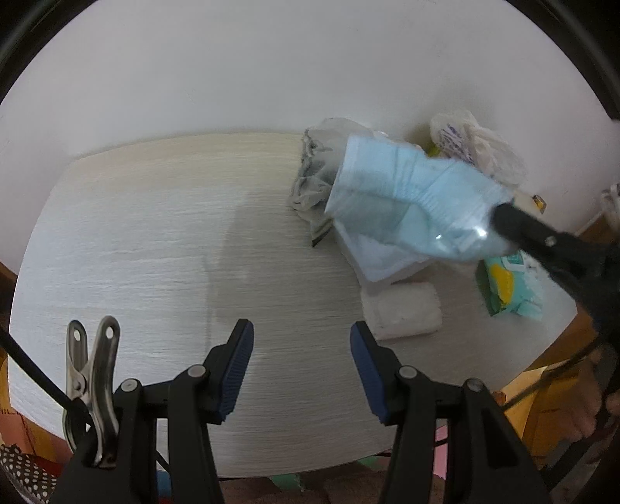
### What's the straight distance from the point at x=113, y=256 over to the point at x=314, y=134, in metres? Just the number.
0.25

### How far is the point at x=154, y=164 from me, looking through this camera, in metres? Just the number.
0.24

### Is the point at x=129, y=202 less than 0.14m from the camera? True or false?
False.

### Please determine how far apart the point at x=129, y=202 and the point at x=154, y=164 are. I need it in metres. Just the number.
0.06

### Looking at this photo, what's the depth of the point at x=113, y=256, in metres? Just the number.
0.18

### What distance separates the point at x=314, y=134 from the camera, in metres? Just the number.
0.25

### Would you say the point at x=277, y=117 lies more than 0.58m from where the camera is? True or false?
False.

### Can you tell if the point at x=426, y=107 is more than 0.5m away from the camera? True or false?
False.

